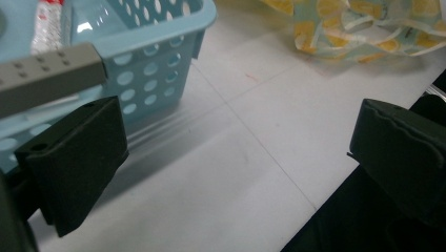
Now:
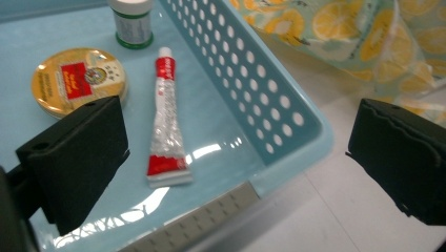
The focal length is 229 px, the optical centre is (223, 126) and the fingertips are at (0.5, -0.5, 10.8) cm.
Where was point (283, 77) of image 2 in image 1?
out of view
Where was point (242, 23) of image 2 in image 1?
out of view
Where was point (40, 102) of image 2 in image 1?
out of view
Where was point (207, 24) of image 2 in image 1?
out of view
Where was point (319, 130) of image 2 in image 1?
[199, 8]
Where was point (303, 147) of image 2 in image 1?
[174, 18]
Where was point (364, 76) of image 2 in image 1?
[286, 6]
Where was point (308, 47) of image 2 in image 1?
out of view
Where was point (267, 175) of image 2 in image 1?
[117, 38]
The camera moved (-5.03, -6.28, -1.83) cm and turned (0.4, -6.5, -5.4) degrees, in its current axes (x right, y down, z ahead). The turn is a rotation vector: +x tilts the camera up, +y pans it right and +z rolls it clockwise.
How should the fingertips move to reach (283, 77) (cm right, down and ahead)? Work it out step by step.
Same point in image 1: out of view, so can't triangulate
Depth by eye: about 15.1 cm
Right of the camera = (x - centre x) * depth / focal length = (283 - 223) * 15.1 / 229 = 4.0 cm
Down from the camera = (y - centre y) * depth / focal length = (77 - 126) * 15.1 / 229 = -3.2 cm
Offset = (right, down, depth) - fingertips = (4.0, -3.2, 15.1) - (0.5, -0.5, 10.8) = (3.5, -2.7, 4.3) cm
Is that point where the fingertips would close? no
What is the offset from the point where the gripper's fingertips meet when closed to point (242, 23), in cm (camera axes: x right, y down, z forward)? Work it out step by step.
Same point in image 1: out of view, so can't triangulate
Depth by eye: about 16.9 cm
Right of the camera = (x - centre x) * depth / focal length = (242 - 223) * 16.9 / 229 = 1.4 cm
Down from the camera = (y - centre y) * depth / focal length = (23 - 126) * 16.9 / 229 = -7.6 cm
Offset = (right, down, depth) - fingertips = (1.4, -7.6, 16.9) - (0.5, -0.5, 10.8) = (0.9, -7.1, 6.1) cm
Is that point where the fingertips would close? no
